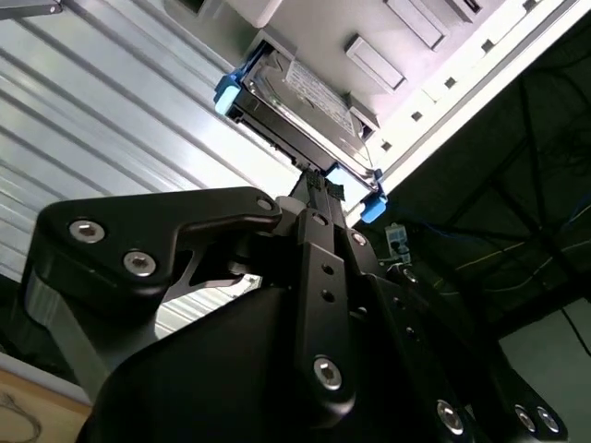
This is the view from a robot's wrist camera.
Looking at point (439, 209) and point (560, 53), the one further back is point (439, 209).
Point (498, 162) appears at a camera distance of 121 cm.
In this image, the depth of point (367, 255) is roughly 12 cm.
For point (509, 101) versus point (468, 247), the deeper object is point (468, 247).
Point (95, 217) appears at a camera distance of 8 cm.
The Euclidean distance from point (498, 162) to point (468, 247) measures 35 cm.
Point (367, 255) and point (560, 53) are 128 cm apart.
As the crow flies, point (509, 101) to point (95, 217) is 130 cm.
